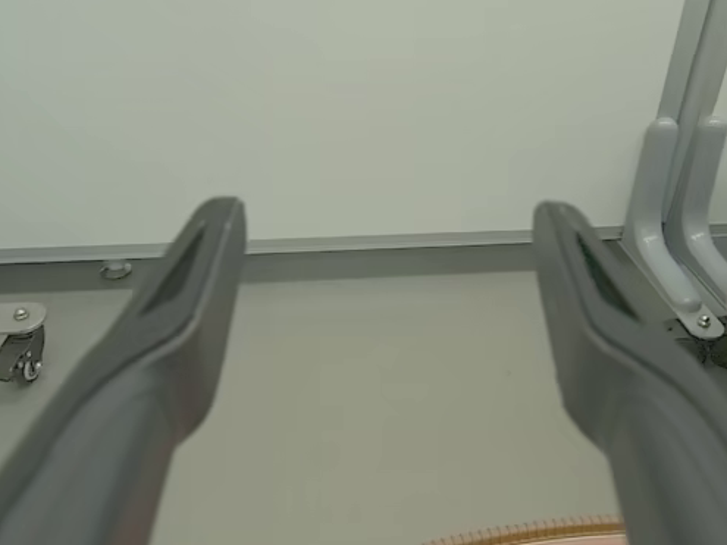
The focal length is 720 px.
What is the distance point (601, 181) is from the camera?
2.964 feet

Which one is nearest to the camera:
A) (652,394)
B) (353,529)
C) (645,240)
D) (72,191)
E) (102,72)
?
(652,394)

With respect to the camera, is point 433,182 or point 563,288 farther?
point 433,182

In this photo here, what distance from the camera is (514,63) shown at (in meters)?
0.793

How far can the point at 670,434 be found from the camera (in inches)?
2.88

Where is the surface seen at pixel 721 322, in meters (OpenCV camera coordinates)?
(0.413, 0.057, 0.833)

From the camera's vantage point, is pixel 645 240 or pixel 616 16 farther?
pixel 645 240

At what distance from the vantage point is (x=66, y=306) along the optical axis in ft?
2.929

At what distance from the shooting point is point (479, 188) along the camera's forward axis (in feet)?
2.902

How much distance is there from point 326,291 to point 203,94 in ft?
0.994

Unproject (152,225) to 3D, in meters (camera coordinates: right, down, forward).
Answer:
(-0.250, -0.056, 0.853)

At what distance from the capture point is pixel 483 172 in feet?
2.863

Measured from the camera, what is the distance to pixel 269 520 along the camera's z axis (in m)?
0.672

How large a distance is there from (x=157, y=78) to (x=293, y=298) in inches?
12.75

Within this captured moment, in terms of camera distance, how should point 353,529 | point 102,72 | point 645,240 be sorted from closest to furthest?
point 353,529 → point 102,72 → point 645,240

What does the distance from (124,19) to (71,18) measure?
52 millimetres

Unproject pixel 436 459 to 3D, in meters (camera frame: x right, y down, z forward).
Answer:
(0.073, 0.182, 0.733)

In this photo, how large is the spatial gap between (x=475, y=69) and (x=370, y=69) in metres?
0.119

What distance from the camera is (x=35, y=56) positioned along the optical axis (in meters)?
0.718

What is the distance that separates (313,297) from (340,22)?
1.152ft

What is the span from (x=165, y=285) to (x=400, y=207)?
0.801 metres

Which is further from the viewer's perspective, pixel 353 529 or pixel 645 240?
pixel 645 240

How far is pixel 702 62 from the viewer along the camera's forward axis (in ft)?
2.702
